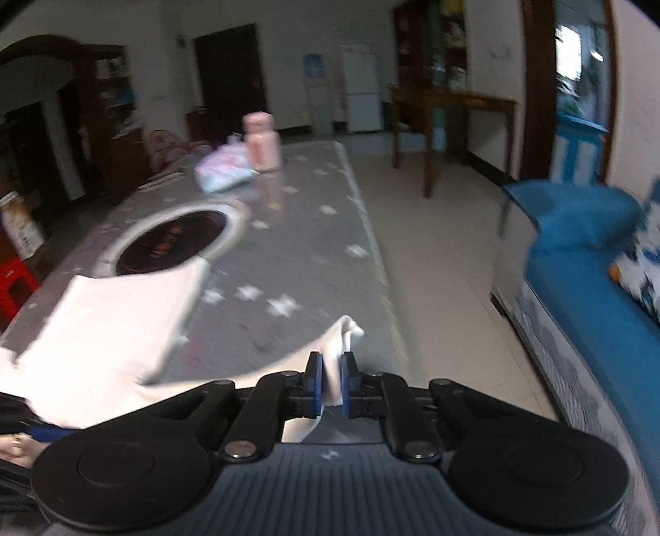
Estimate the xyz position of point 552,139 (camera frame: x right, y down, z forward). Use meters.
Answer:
(1.654, -1.084, 1.631)

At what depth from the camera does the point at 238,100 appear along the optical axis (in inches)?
154.86

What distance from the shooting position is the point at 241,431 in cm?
6.1

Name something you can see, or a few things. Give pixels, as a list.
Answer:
- cuff [349,330]

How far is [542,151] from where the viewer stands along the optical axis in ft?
5.59

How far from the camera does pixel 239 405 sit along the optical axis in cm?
8.1

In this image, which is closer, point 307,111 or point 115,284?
point 115,284

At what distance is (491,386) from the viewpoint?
884mm

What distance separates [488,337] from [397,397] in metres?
1.14

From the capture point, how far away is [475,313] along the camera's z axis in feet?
3.78

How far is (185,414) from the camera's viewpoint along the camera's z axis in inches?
2.67

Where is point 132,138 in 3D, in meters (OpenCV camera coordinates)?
(-2.545, -1.897, 3.019)

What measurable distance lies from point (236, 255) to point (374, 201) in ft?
5.90

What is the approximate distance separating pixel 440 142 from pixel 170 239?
11.377 ft

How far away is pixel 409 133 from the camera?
3.67 m

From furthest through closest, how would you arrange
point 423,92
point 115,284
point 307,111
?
point 307,111 > point 423,92 > point 115,284

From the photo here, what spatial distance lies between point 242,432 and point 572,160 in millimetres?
3114

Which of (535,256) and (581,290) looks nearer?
(581,290)
